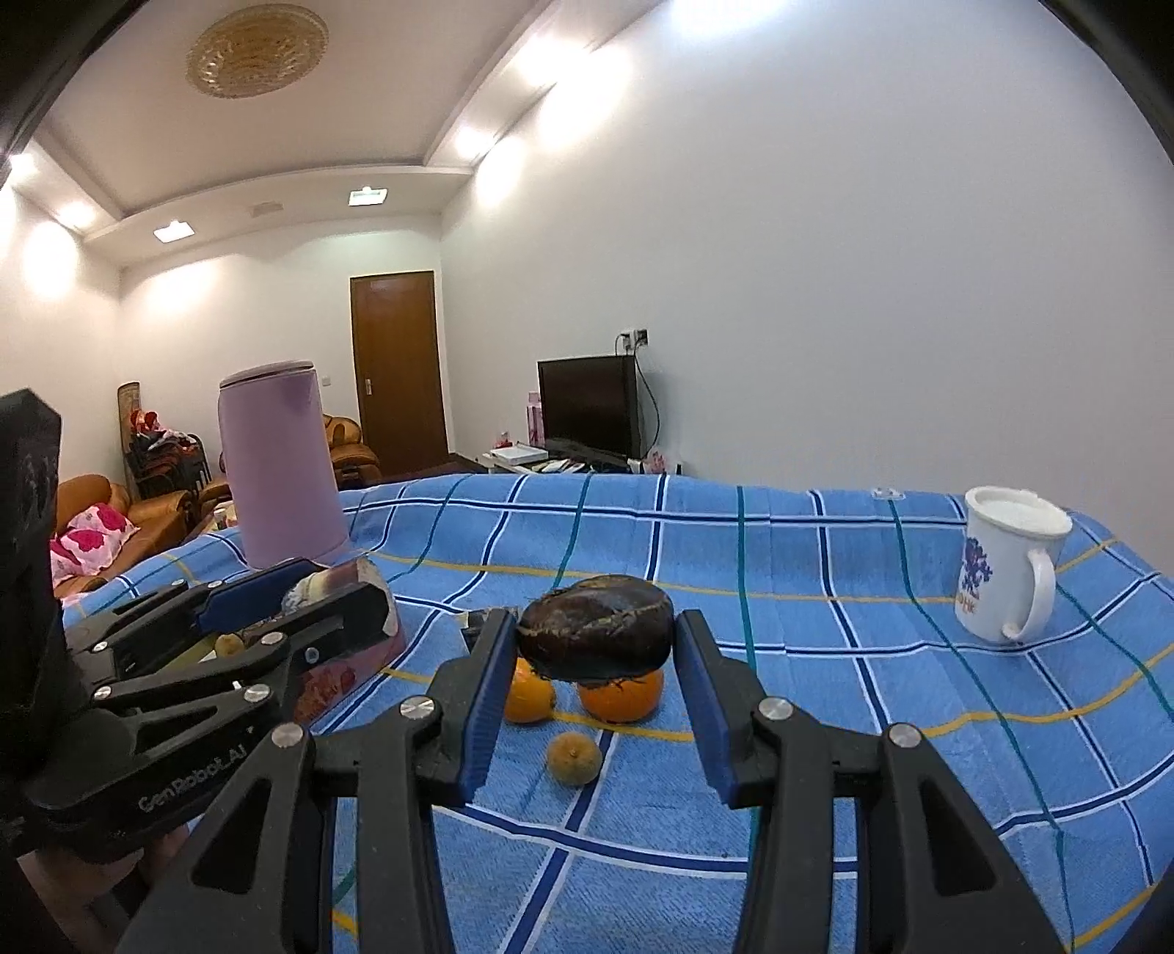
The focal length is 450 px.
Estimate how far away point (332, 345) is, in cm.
364.6
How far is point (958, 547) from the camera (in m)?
0.31
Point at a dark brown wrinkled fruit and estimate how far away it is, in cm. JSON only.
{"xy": [605, 627], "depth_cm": 10.6}
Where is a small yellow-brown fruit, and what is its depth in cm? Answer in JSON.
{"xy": [572, 756], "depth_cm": 18.1}
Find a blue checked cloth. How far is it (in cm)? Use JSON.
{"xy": [633, 859], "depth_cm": 14.1}
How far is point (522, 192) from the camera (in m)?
2.46
